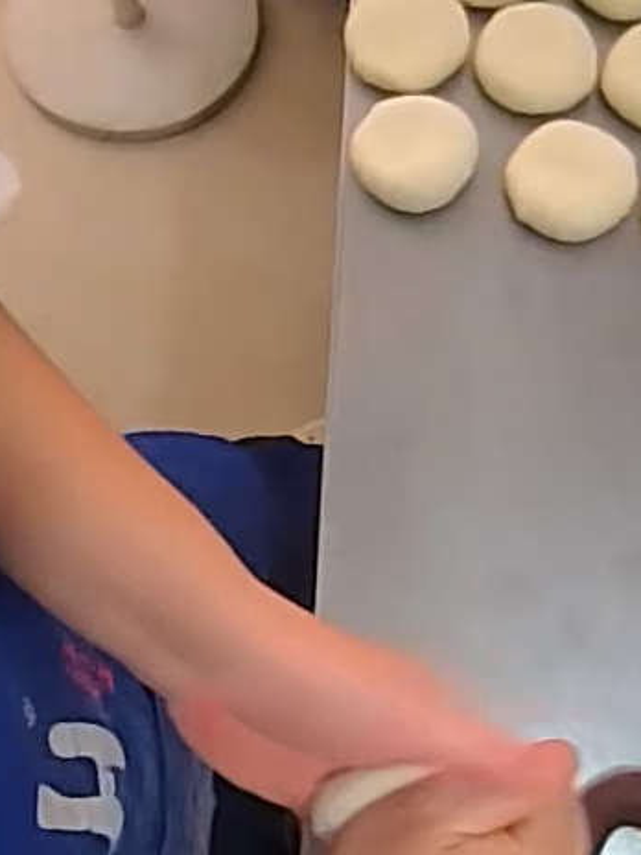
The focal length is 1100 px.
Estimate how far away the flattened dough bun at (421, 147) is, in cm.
61.3
